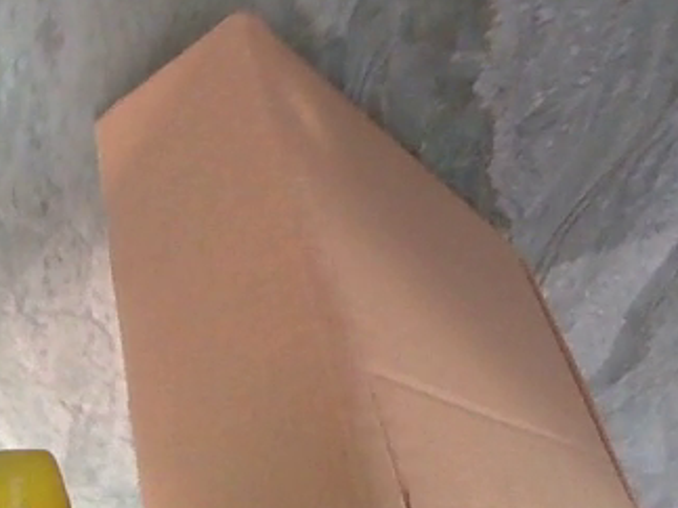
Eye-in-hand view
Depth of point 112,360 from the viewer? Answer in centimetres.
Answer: About 23 centimetres.
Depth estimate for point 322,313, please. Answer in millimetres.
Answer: About 125 millimetres.
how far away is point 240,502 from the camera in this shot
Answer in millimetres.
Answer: About 121 millimetres.
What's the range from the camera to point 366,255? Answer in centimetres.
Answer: About 15 centimetres.
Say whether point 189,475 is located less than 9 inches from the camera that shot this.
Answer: Yes.
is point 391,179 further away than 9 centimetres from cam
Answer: Yes.
